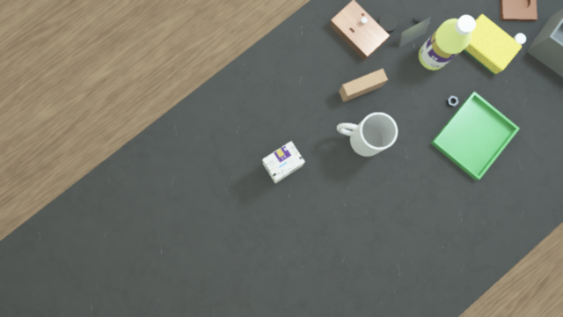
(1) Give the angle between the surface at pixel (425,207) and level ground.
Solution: 0 degrees.
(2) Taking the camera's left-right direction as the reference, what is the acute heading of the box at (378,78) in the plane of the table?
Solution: 23 degrees.
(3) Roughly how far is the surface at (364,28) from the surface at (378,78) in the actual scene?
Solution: 11.4 centimetres.
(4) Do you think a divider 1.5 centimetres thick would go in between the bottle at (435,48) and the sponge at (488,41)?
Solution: Yes.
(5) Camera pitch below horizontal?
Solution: 83 degrees.
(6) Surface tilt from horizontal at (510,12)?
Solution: 0 degrees.
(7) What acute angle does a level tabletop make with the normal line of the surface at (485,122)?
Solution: 90 degrees.
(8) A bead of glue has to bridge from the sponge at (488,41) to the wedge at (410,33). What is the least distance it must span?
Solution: 6.6 centimetres.
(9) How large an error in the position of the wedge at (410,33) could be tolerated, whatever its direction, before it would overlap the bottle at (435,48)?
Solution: 1.9 centimetres.
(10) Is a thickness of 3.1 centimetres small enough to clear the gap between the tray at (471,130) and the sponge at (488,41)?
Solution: Yes.
